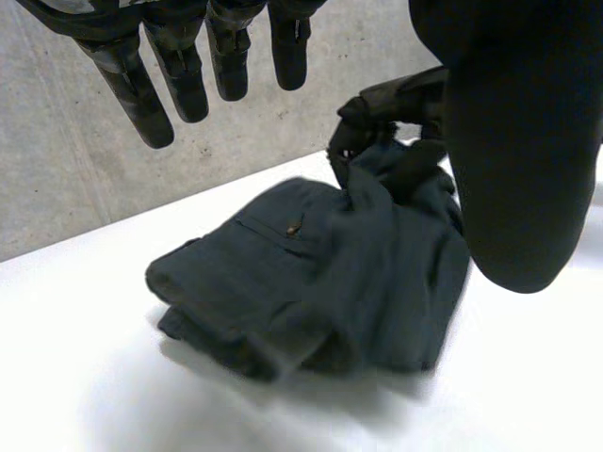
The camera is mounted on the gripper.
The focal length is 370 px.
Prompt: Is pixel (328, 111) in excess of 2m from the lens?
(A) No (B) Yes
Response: (A)

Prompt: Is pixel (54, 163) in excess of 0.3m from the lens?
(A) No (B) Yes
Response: (B)

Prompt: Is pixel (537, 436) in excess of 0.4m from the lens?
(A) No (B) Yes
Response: (A)

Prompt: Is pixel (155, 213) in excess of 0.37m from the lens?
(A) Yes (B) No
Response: (A)

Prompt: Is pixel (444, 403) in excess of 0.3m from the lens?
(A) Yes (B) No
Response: (B)

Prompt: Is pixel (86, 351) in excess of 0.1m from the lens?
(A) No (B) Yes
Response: (B)

